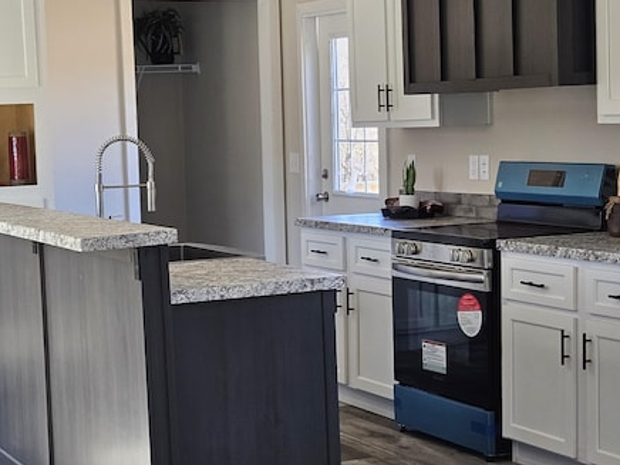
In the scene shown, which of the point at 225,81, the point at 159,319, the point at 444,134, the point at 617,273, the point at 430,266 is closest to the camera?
the point at 159,319

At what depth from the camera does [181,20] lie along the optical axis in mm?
9219

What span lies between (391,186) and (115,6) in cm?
198

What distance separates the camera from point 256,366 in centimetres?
398

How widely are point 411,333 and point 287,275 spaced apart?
62.4 inches

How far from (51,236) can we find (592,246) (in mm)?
1895

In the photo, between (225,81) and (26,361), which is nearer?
(26,361)

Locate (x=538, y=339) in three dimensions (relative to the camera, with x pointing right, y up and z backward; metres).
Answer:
(0.83, -0.39, -4.82)

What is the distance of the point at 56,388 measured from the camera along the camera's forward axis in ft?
15.0

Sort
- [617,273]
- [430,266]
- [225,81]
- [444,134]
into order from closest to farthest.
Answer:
[617,273] < [430,266] < [444,134] < [225,81]

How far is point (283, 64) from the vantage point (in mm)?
8043

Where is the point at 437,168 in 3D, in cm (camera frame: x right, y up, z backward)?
(62, 31, -650)

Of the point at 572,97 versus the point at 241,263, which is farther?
the point at 572,97

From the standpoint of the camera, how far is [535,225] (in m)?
5.54

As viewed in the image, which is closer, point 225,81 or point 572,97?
point 572,97

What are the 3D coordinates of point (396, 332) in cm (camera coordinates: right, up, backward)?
(37, -42, -564)

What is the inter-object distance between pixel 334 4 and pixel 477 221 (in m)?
2.00

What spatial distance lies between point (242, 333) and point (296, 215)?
4.18 m

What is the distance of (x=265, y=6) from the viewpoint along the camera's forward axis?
804cm

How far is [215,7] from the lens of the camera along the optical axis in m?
8.75

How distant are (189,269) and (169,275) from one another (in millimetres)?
187

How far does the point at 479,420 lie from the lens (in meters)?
5.12

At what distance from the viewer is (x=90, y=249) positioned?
11.7ft
